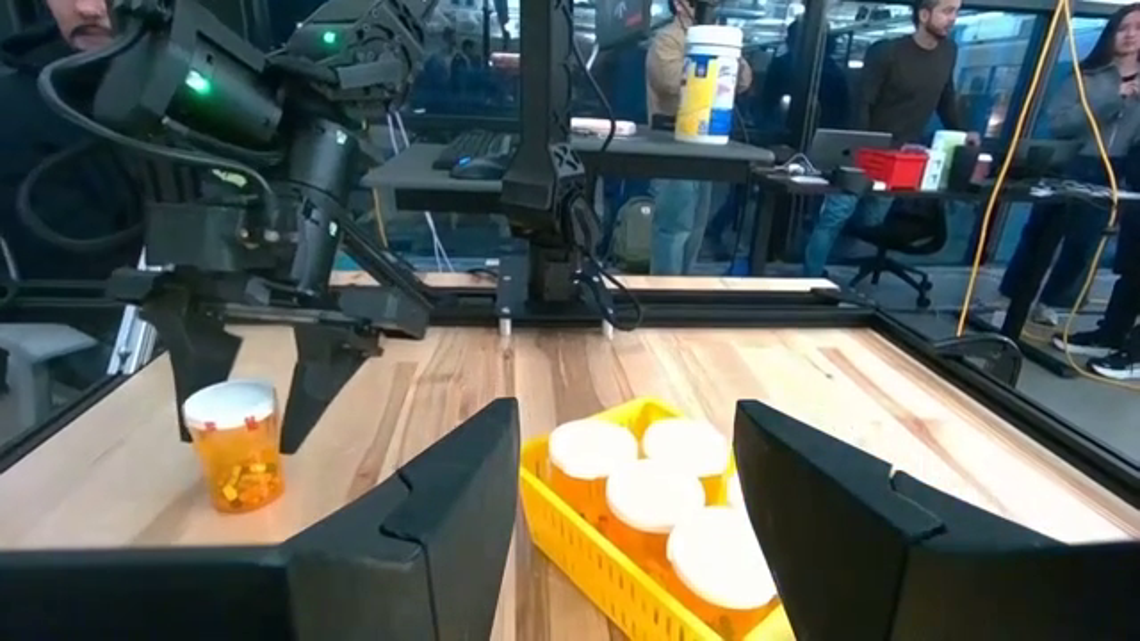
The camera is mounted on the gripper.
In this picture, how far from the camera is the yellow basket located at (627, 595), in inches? 9.8 in.
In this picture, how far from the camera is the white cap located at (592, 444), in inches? 11.8 in.
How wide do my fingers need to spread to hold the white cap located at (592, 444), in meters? 0.045 m.
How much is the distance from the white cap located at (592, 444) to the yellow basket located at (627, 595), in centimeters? 7.6 cm.
